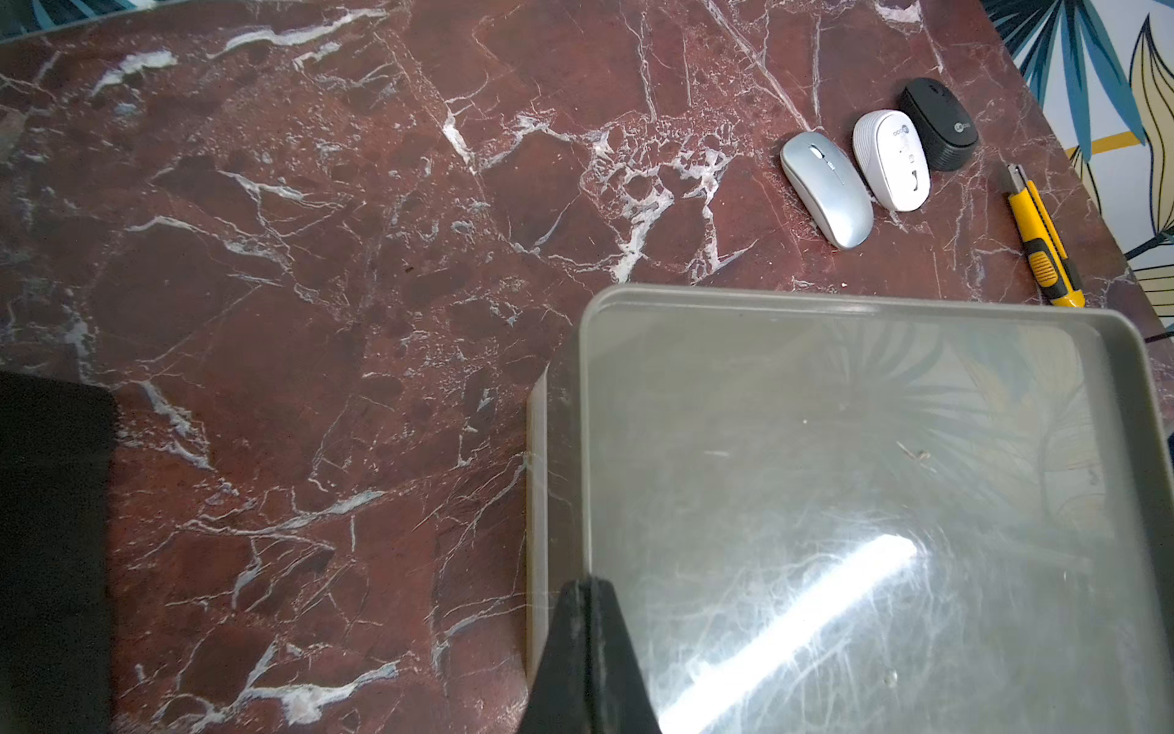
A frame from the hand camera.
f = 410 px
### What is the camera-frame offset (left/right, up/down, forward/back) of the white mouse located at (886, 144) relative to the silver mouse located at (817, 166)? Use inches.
right by 2.9 in / up by 1.1 in / forward by 0.6 in

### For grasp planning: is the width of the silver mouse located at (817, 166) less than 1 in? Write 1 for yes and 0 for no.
0

